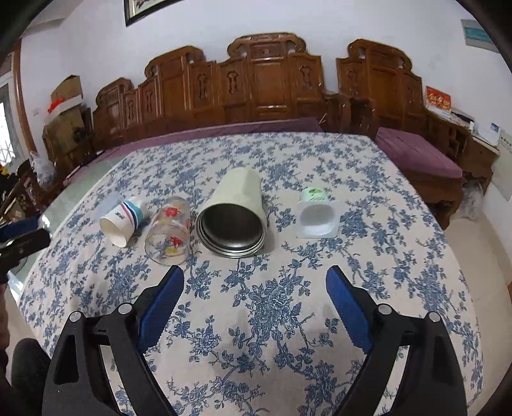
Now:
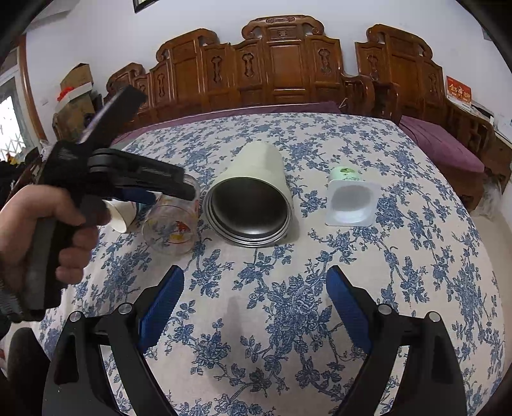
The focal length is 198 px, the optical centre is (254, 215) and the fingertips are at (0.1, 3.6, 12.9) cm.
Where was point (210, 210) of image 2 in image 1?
[200, 228]
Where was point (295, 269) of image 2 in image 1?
[270, 275]
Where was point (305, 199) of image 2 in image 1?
[280, 216]
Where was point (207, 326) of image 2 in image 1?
[201, 321]
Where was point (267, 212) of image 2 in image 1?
[247, 229]
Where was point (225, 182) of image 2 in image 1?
[211, 207]
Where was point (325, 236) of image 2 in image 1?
[296, 247]
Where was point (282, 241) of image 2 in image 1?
[260, 252]
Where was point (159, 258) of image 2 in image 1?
[158, 269]
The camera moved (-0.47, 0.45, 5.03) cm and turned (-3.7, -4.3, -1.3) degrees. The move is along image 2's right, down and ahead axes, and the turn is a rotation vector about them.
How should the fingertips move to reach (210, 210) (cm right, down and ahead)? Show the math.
Same point in image 1: (200, 228)
Lens distortion: small
Corrected for the turn = (200, 228) rotated by (3.7, 4.3, 1.3) degrees = (216, 214)
Parallax in x = 216 - 210 = 6 px, too small to triangulate
Estimated depth ≈ 20.6 cm
Right of the camera = (x - centre x) × depth / focal length = (210 - 254) × 20.6 / 198 = -4.6 cm
Down from the camera = (y - centre y) × depth / focal length = (210 - 215) × 20.6 / 198 = -0.5 cm
From the fingertips = (right, down, depth) - fingertips = (-4.6, -0.5, 20.6) - (0.1, 3.6, 12.9) = (-4.7, -4.1, 7.7) cm
Between the fingers? no
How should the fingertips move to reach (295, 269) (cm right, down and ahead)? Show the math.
Same point in image 1: (270, 275)
Lens distortion: small
Corrected for the turn = (270, 275) rotated by (3.7, 4.3, 1.3) degrees = (283, 262)
Parallax in x = 283 - 295 = -12 px
Pixels from centre = 283 - 254 = 29 px
Depth = (focal length × move right - pixels from centre × move ahead) / parallax = (198 × (-0.47) - 29 × 5.03) / (-12) = (-93.06 - 145.87) / (-12) = -238.93 / (-12) = 19.9 cm
Right of the camera ≈ 4.2 cm
Down from the camera ≈ 5.7 cm
From the fingertips = (right, down, depth) - fingertips = (4.2, 5.7, 19.9) - (0.1, 3.6, 12.9) = (4.1, 2.1, 7.0) cm
Between the fingers? no
